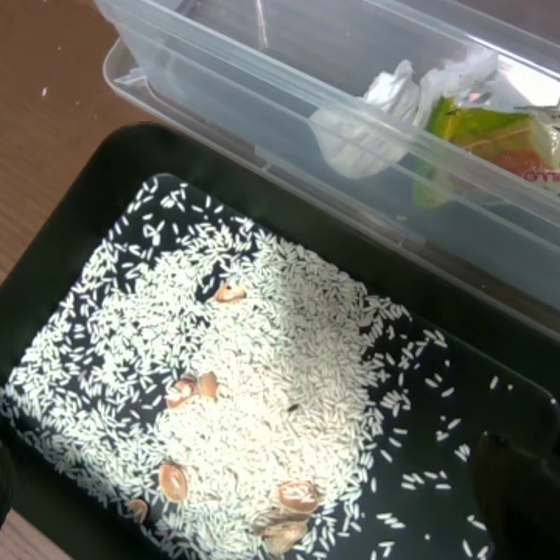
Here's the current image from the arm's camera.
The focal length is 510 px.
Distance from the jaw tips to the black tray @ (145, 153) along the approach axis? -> 20.6 cm.
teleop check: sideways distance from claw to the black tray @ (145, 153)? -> Left: 5.0 cm.
